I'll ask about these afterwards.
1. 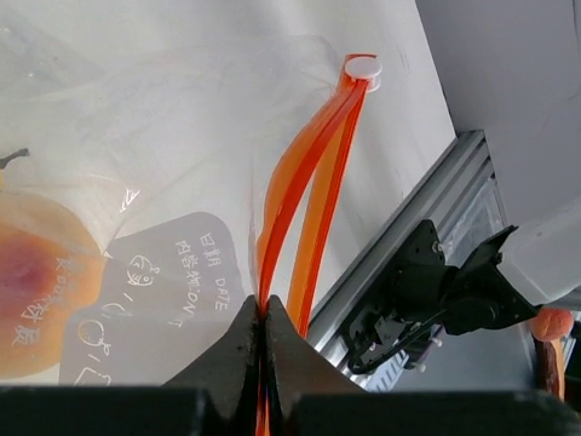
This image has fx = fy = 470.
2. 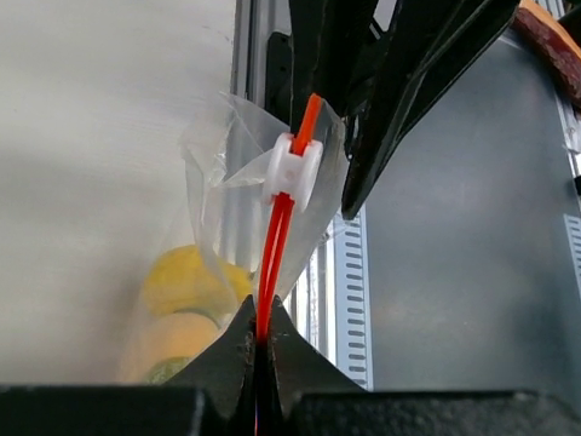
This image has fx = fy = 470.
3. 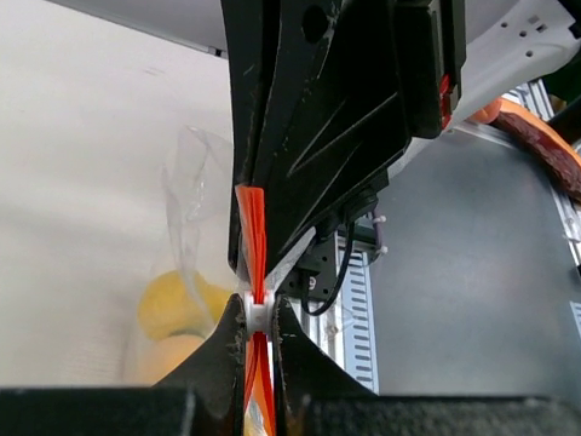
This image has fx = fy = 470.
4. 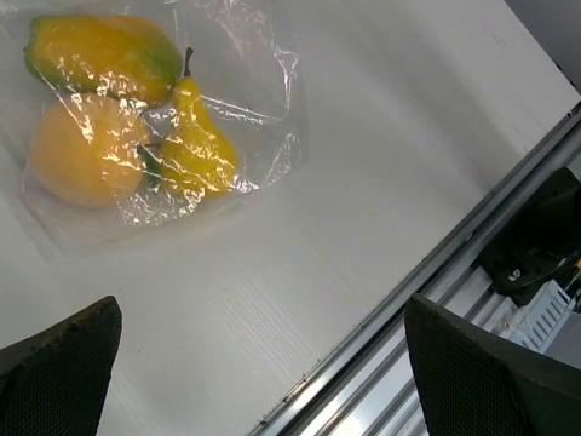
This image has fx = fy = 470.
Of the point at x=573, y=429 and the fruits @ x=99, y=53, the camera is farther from the fruits @ x=99, y=53.
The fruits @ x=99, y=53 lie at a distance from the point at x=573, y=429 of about thirty-five centimetres.
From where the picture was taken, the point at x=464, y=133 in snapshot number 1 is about seventy-one centimetres away.
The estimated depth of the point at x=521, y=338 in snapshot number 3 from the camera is sixty-one centimetres.
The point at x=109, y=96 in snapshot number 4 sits thirty-three centimetres from the camera.
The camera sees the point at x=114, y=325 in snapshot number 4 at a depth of fourteen centimetres.
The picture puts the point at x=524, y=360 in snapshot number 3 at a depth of fifty-nine centimetres.
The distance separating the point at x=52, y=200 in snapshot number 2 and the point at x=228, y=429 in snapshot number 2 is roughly thirty-seven centimetres.
